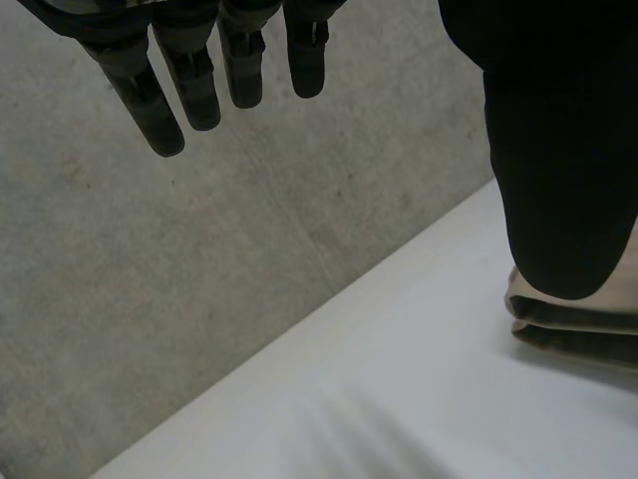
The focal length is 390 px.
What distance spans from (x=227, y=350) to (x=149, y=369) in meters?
0.126

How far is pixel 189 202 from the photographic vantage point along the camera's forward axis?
0.641 metres

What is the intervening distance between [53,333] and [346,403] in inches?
18.21

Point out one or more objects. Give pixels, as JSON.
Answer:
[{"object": "shorts", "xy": [568, 324]}]

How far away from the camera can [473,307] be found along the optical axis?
17.36 inches

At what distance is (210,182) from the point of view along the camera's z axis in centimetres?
65.1

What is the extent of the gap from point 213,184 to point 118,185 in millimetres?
145

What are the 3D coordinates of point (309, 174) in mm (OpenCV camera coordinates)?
(-19, -123, 702)

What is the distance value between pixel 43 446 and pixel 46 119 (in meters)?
0.491

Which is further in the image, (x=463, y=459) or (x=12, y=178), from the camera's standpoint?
(x=12, y=178)

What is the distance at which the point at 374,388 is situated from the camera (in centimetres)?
41.6

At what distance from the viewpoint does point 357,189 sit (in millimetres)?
732

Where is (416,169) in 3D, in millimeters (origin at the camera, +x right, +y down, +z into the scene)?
(189, -145, 769)

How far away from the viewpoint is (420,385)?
38.0 centimetres

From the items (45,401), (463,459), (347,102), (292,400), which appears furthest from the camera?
(347,102)

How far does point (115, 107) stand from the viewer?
0.604 meters

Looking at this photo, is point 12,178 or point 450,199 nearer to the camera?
point 12,178

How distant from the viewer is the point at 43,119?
575mm
